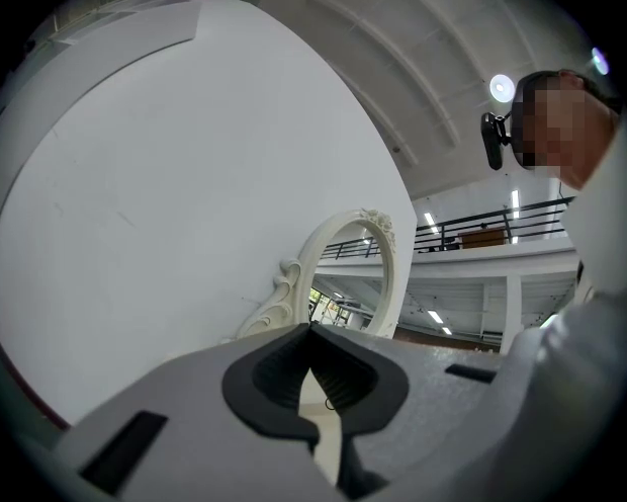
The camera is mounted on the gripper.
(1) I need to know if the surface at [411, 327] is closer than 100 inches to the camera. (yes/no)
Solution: no
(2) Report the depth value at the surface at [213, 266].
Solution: 14 inches
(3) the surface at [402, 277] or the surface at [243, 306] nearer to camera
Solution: the surface at [243, 306]
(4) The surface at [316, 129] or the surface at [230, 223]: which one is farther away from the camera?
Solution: the surface at [316, 129]
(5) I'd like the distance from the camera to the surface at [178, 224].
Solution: 13 inches
